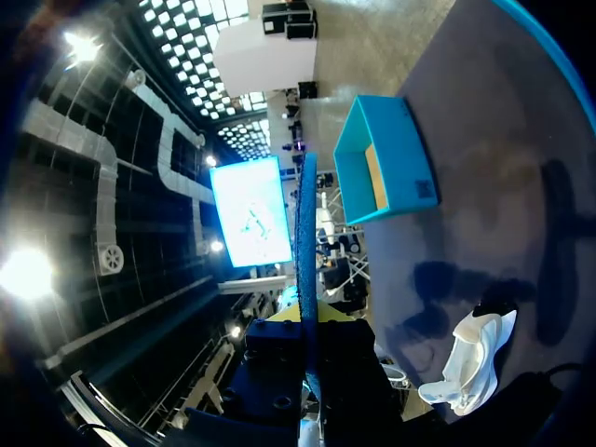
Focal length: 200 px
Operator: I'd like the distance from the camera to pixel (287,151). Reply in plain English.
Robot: Maybe 6.96 metres.
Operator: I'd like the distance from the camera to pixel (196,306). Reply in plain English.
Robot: Maybe 5.09 metres.
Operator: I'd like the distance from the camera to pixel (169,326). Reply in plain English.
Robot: Maybe 3.77 metres.
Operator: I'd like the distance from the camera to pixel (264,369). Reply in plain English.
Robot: Maybe 0.07 metres.
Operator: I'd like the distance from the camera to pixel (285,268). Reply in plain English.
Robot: Maybe 6.58 metres.
